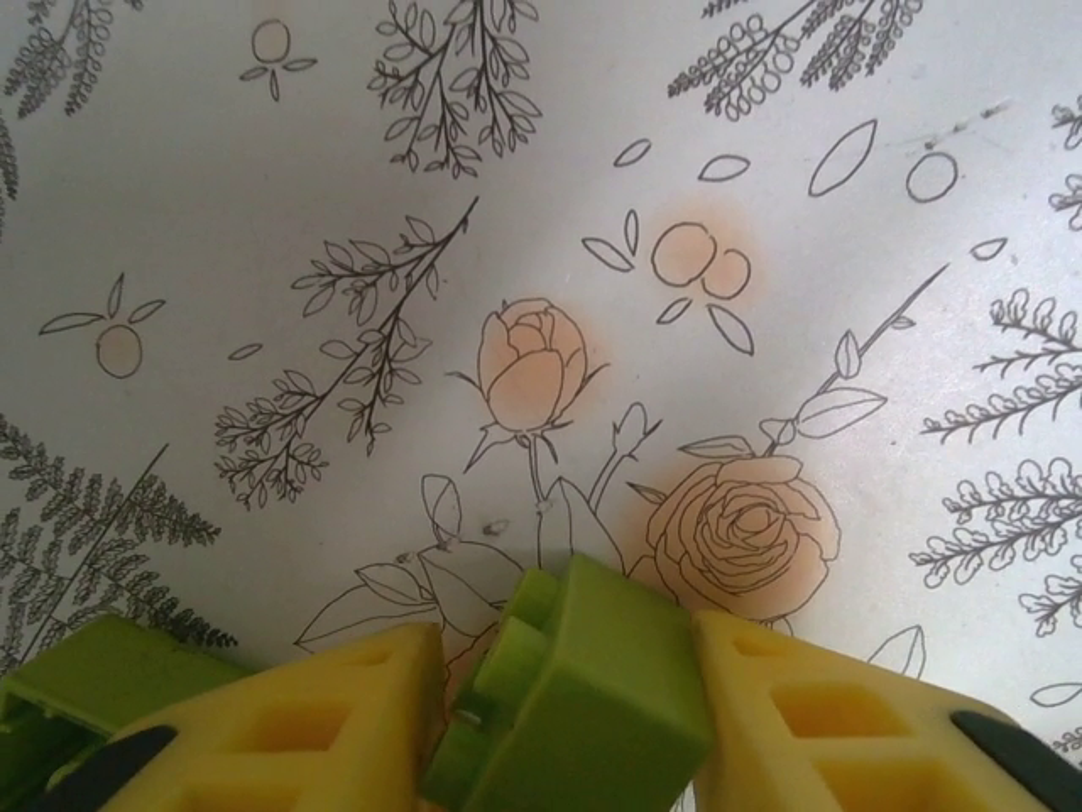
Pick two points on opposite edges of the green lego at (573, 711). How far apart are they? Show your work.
Actual span ≈ 2.6 cm
Edges: (480, 664), (694, 774)
Span in the image = √((694 - 480)² + (774 - 664)²) = 241 px
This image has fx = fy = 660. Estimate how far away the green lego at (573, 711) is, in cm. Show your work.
Distance from the camera = focal length · actual span / span in the image = 660 · 2.6 / 241 = 7.1 cm
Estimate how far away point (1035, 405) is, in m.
0.09
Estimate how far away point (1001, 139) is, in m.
0.08
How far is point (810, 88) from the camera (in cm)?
8.3
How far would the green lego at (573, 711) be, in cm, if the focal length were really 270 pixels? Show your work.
Distance from the camera = focal length · actual span / span in the image = 270 · 2.6 / 241 = 2.9 cm
